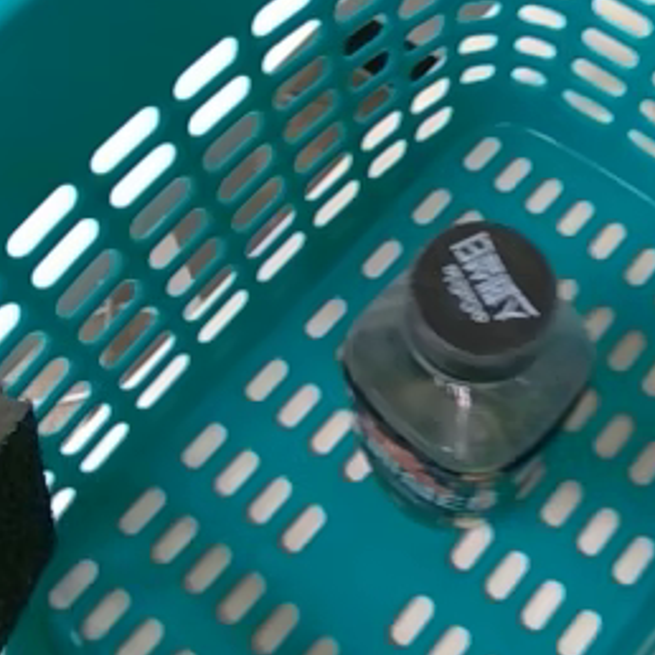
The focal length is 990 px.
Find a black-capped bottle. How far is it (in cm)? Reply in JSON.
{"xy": [465, 359], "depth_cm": 24.7}
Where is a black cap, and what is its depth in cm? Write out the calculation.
Location: (481, 283)
Edges: (484, 222), (484, 379)
Span in pixels = 379 - 222 = 157 px
True span ≈ 4.1 cm
Distance from the camera = focal length × true span / span in pixels = 990 × 4.1 / 157 = 25.9 cm
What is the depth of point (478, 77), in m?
0.442
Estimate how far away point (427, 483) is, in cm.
31.1
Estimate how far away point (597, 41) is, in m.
0.411
